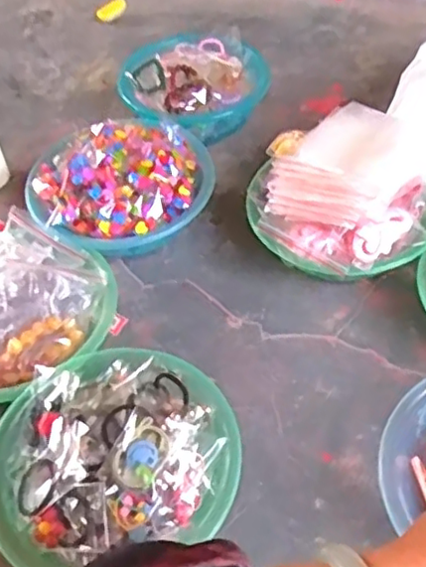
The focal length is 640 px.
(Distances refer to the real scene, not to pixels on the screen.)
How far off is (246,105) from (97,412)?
0.538m

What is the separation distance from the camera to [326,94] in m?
1.051

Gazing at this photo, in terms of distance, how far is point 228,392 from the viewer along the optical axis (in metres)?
0.718

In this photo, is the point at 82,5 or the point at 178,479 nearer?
the point at 178,479

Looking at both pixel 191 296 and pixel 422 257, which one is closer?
pixel 422 257

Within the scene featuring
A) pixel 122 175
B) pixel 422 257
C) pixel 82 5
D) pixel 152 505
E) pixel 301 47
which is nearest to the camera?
pixel 152 505

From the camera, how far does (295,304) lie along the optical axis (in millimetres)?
792

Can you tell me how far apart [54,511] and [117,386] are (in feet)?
0.431

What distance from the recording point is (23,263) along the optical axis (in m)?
0.749

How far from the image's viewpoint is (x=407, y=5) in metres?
1.222

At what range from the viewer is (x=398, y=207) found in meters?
0.750

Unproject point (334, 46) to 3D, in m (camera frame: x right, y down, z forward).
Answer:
(0.214, -0.417, 1.140)

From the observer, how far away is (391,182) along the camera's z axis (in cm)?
74.1

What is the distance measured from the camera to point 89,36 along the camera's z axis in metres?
1.212

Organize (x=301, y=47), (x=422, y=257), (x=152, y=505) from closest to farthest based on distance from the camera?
(x=152, y=505) → (x=422, y=257) → (x=301, y=47)

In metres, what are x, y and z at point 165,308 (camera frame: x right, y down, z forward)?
(-0.060, 0.032, 0.812)

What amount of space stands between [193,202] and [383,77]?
45.7 cm

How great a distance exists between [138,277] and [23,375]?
20.7 centimetres

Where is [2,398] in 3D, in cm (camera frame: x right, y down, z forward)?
(-22.3, 12.2, 68.9)

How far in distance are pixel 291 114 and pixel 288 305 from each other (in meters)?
0.372

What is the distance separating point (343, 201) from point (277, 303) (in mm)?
163

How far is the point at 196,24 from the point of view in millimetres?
1271
